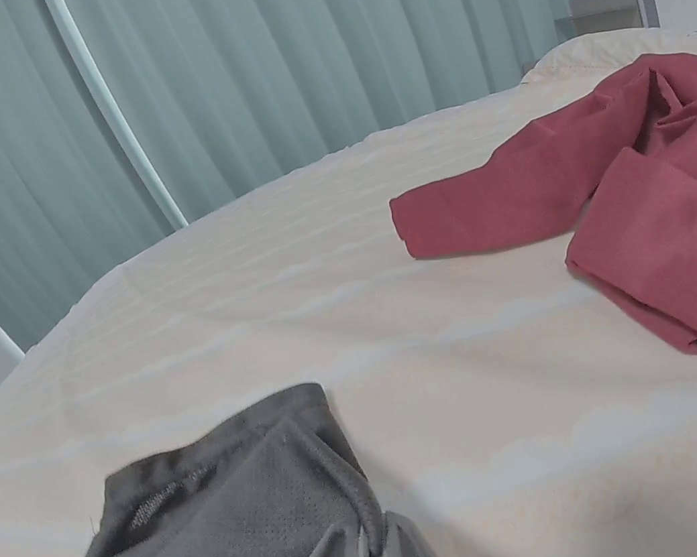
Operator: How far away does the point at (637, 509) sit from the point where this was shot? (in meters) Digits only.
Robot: 0.065
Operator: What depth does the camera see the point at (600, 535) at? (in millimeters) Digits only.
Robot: 64
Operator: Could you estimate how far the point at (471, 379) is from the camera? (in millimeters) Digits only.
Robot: 132
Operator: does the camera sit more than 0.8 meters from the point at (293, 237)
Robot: no
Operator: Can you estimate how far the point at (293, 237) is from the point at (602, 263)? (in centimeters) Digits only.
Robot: 32.5
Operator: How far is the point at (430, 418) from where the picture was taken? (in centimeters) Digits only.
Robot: 12.5
